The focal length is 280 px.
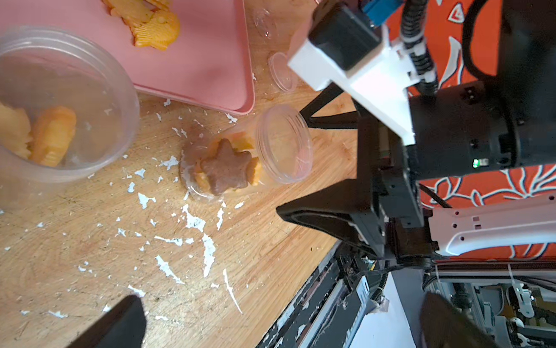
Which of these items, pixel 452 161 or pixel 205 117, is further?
pixel 205 117

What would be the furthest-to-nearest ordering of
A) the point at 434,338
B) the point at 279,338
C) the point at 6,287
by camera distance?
the point at 279,338 > the point at 6,287 > the point at 434,338

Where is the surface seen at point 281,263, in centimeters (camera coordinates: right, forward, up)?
(0.5, 38.7, -10.8)

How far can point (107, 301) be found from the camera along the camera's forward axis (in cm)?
23.1

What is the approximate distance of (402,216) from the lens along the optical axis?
20.8cm

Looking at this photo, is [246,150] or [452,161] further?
[246,150]

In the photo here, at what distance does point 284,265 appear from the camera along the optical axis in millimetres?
392

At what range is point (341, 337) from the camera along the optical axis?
454 millimetres

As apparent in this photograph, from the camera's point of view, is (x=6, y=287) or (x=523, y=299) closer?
(x=6, y=287)

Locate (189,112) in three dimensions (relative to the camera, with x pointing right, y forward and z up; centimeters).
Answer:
(-10.0, 32.0, 6.7)

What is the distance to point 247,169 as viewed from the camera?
269 millimetres

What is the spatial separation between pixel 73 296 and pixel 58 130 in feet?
0.377

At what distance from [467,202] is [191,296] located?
0.727m

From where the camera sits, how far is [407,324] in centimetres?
65.1

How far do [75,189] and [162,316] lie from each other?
12.4 cm

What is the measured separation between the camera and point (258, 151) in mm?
228

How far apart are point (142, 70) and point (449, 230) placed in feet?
1.585

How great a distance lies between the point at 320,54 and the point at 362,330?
483 millimetres

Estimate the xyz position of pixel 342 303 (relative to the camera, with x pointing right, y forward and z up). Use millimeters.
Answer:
(104, 474, -190)

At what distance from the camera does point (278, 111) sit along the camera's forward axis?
0.788ft

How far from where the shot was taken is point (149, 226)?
26.5cm

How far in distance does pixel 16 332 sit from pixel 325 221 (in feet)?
0.711

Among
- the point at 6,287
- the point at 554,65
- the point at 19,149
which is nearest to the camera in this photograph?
the point at 554,65
